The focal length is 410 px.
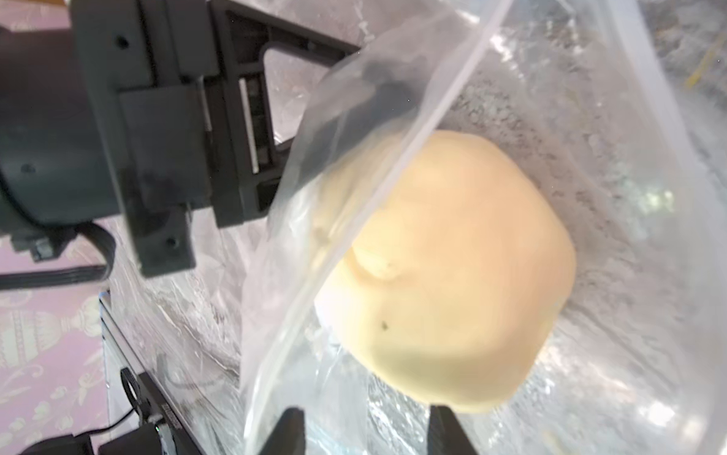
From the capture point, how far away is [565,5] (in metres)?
0.12

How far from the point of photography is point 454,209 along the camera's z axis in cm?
11.5

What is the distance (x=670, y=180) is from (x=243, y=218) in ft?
0.42

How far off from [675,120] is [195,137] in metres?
0.13

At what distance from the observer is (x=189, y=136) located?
3.90 inches

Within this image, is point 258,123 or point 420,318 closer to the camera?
point 420,318

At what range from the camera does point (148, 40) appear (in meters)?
0.09

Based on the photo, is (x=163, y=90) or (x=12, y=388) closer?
(x=163, y=90)

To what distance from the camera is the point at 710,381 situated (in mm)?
116

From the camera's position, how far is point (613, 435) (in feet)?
0.45

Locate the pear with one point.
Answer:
(442, 268)

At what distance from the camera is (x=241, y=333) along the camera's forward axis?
0.32 meters

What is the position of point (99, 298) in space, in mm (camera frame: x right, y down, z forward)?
(-423, 103, 668)

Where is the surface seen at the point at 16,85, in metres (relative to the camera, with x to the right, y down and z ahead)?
(-0.091, -0.035, 0.106)

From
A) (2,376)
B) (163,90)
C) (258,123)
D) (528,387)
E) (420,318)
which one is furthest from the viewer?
(2,376)

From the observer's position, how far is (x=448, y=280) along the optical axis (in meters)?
0.11

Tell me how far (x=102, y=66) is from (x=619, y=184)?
13.9 cm

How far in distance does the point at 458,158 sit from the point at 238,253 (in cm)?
22.3
